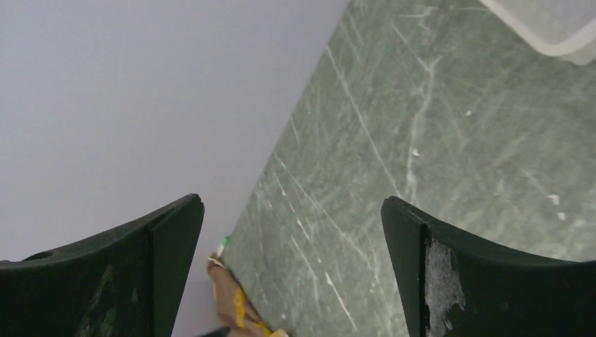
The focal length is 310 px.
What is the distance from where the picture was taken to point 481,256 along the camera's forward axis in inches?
2.86

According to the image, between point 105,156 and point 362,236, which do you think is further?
point 105,156

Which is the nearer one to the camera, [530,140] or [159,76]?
[530,140]

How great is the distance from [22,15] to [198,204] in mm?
363

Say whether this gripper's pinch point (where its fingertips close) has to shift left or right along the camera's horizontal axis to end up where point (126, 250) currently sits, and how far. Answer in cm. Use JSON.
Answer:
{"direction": "left", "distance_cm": 4.5}

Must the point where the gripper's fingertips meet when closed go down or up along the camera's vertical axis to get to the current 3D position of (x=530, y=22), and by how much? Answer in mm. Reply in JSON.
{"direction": "up", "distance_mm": 127}

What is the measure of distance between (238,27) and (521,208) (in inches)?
16.35

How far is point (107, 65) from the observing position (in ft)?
1.315

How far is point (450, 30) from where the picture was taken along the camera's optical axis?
0.348m

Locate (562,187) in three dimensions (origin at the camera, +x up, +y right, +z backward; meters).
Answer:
(-0.018, 0.229, -0.267)

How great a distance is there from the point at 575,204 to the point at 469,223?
9.3cm

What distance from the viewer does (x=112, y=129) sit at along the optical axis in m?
0.469

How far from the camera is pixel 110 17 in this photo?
1.192 ft

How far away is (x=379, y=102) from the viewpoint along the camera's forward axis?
1.408ft

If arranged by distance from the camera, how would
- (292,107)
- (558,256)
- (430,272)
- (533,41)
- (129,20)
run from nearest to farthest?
(430,272), (533,41), (558,256), (129,20), (292,107)

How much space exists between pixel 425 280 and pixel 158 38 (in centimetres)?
43.8

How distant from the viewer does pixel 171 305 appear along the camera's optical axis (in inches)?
4.56

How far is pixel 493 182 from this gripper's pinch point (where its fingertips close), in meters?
0.259

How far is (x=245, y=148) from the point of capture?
62.1cm

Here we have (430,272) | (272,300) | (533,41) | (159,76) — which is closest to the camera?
(430,272)

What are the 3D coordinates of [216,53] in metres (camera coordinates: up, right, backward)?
(0.169, -0.129, -0.452)

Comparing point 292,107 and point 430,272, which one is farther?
point 292,107

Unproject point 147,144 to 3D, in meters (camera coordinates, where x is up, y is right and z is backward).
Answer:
(0.039, -0.266, -0.516)

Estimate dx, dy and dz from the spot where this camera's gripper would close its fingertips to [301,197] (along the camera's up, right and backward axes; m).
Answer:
(-0.038, 0.003, -0.422)

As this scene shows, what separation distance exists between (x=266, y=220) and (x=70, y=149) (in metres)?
0.377

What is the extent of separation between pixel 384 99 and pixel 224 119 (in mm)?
282

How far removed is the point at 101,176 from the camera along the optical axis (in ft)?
1.714
